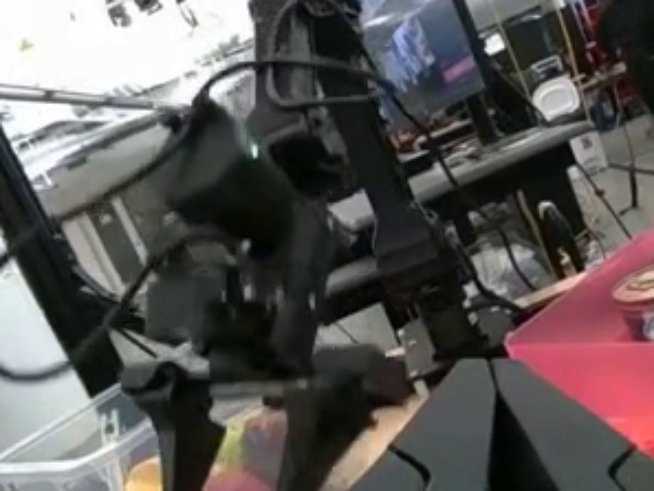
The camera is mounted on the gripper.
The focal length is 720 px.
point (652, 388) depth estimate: 44.5 centimeters
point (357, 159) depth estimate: 72.5 centimeters
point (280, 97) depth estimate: 53.3 centimeters
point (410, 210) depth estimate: 72.3 centimeters
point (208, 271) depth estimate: 39.6 centimeters
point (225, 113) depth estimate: 43.0 centimeters
